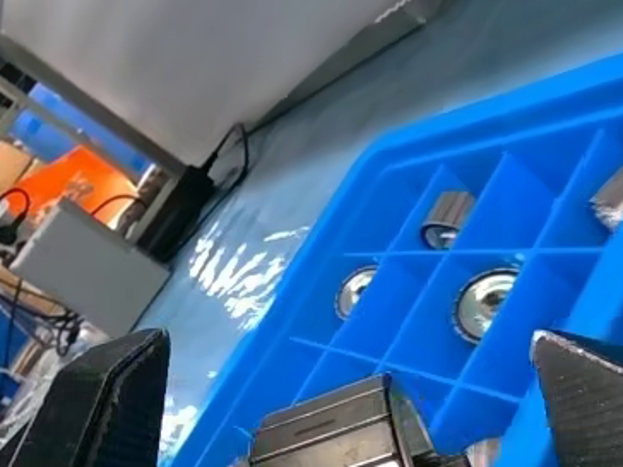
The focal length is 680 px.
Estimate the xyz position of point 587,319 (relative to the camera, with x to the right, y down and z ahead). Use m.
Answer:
(0.074, 0.023, 0.182)

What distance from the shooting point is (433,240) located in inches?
13.09

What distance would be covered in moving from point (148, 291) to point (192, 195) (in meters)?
0.176

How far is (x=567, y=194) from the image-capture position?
9.74 inches

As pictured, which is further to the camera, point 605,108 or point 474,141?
point 474,141

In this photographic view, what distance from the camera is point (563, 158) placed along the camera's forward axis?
0.281m

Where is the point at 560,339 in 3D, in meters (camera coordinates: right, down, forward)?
(0.036, 0.016, 0.099)

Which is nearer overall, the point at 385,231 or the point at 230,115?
the point at 385,231

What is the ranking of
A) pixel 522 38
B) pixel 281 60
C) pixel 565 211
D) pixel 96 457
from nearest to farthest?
pixel 96 457, pixel 565 211, pixel 522 38, pixel 281 60

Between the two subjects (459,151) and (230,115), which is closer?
(459,151)

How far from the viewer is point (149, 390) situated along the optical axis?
0.291 ft

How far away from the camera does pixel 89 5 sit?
0.983 metres

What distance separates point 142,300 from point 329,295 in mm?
583

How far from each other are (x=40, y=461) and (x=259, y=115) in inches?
36.81

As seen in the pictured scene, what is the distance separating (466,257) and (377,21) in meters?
0.481

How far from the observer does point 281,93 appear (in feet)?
2.959

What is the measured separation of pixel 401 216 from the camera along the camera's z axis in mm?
379

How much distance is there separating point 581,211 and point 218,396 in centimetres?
19.9

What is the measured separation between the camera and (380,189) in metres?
0.386

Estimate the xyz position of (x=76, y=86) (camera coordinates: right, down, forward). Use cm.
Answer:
(-43.5, -27.0, 124.5)

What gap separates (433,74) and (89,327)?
66.8cm

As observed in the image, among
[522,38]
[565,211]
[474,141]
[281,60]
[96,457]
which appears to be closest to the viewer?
[96,457]

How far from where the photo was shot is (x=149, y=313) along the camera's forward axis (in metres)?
0.858
